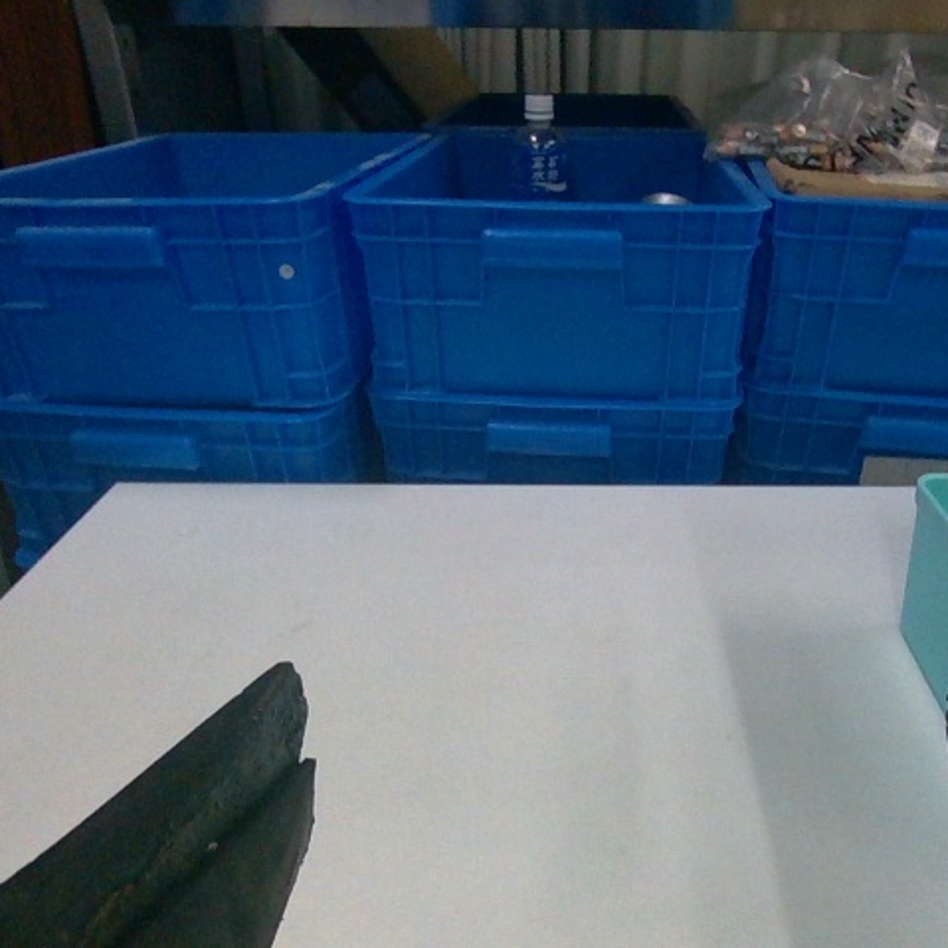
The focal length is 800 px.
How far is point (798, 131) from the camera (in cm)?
77.8
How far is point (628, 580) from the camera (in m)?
0.53
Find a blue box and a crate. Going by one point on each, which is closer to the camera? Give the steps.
Blue box: at (438, 438), depth ≈ 68.2 cm
Crate: at (179, 270), depth ≈ 56.7 cm
Compare the depths: 56.7 < 68.2
Closer: crate
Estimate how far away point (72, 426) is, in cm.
63.5
